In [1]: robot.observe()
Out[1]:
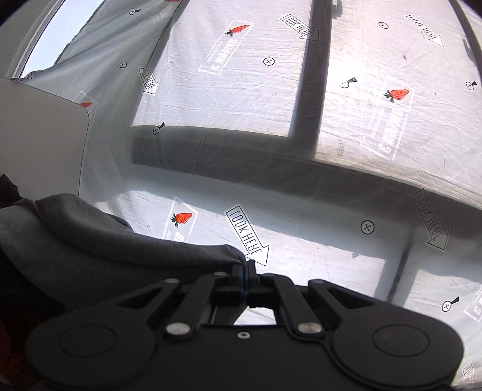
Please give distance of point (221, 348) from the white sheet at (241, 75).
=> 61.1 cm
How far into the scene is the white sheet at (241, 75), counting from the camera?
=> 52.0 cm
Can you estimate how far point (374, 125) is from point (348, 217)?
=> 22.2 cm
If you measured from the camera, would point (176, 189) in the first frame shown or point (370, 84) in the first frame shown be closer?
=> point (370, 84) in the first frame shown
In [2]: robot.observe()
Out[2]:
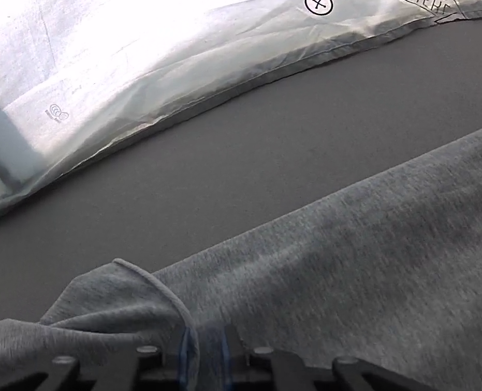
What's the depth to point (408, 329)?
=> 15.3 cm
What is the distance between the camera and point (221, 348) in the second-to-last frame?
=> 4.9 cm
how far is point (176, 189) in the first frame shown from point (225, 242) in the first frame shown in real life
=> 19.8 cm
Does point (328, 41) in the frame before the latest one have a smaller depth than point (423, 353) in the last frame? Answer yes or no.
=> no
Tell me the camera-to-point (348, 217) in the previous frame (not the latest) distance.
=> 44.4 cm
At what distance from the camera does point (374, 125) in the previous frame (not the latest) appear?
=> 42.8 cm
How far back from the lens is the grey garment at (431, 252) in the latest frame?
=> 17.6 cm
